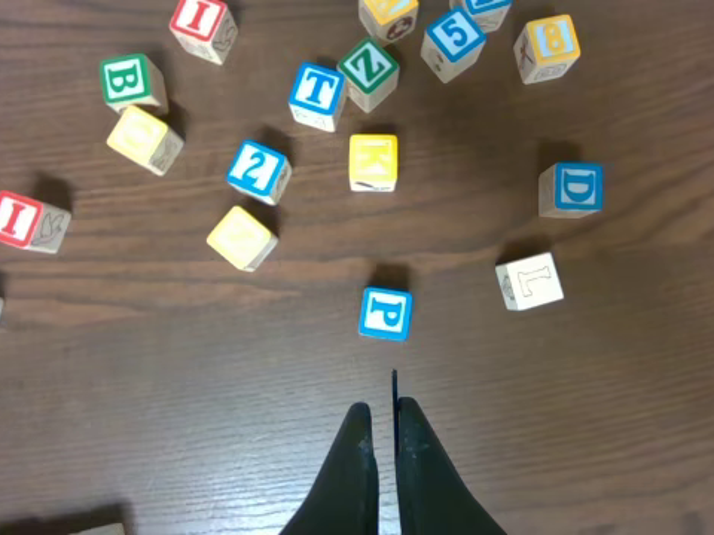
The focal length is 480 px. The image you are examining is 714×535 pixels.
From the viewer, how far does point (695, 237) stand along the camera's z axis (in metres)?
0.33

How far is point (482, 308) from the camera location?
330 millimetres

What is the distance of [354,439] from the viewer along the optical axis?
0.08 metres

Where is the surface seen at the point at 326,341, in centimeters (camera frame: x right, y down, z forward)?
(-2.0, 5.0, 33.0)

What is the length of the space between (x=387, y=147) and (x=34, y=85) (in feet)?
0.84

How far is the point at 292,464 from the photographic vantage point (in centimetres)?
32.4

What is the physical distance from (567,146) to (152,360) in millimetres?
325

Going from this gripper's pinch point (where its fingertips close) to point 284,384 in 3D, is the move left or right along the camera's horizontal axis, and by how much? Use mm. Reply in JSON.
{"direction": "left", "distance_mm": 51}

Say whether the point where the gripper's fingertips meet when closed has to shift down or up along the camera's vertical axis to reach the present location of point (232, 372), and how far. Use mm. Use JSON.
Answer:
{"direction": "down", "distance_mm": 37}

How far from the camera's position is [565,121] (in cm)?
34.0

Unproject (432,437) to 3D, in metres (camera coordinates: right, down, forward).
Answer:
(0.012, 0.028, 0.078)

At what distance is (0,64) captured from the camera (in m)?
0.35

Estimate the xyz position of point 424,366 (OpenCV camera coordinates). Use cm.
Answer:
(4.6, 6.7, 32.8)

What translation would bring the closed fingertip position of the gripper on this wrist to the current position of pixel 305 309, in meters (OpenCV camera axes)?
(-0.037, -0.005, 0.237)

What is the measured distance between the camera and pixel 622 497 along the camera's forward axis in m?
0.32

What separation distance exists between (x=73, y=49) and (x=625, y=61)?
0.40 meters

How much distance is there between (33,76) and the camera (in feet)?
1.14

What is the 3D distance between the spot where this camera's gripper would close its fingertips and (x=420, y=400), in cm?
24.1

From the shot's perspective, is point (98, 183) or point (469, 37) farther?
point (98, 183)

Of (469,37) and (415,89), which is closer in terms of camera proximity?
(469,37)

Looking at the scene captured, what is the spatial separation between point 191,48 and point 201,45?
18 mm

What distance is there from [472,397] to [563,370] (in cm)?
6.5

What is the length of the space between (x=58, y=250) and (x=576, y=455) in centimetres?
38.1

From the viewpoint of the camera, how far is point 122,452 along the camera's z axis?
326 mm
